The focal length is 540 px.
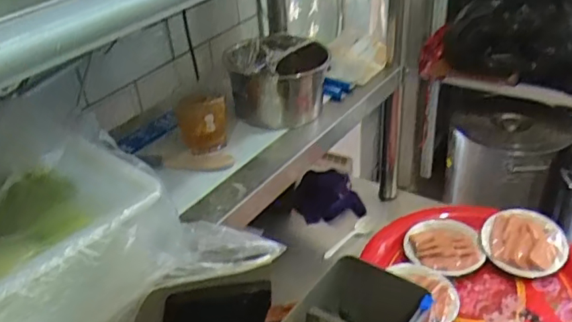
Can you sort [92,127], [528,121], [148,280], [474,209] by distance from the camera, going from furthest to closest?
[528,121] → [474,209] → [92,127] → [148,280]

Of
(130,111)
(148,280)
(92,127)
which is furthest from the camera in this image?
(130,111)

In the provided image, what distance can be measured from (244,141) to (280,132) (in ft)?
0.191

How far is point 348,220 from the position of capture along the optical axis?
1.050m

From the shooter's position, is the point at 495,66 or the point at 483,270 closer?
the point at 483,270

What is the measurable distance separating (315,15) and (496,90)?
1.069 meters

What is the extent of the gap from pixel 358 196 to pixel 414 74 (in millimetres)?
1007

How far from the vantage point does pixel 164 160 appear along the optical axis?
0.686 metres

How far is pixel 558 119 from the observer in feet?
7.067

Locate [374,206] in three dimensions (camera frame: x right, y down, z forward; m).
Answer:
(0.180, 0.093, 1.088)

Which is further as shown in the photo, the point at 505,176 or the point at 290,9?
the point at 505,176

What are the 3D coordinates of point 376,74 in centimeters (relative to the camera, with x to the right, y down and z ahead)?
(15.3, -14.5, 90.5)

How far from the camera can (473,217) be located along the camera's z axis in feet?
3.322

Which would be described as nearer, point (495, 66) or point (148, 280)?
point (148, 280)

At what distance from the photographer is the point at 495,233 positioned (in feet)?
3.078

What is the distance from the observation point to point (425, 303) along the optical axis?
59.3 cm

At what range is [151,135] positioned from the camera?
2.532 feet

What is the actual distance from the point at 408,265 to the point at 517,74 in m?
1.406

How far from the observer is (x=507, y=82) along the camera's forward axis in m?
2.088

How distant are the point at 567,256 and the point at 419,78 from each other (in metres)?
1.194

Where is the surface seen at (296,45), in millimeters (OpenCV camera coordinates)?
(16, -173, 804)

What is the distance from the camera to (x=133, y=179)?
0.512 meters

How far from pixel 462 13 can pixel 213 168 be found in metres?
1.733
